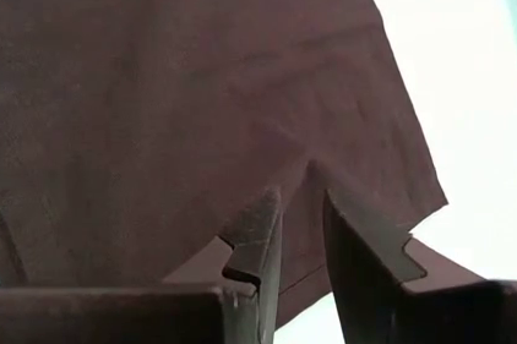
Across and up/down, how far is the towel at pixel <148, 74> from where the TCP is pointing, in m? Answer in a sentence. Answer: You point straight at the towel at pixel <148, 74> after moving 0.060 m left and 0.021 m up.
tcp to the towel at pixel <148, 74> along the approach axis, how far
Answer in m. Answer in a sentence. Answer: The approach depth from the fingertips to the towel at pixel <148, 74> is about 0.073 m.
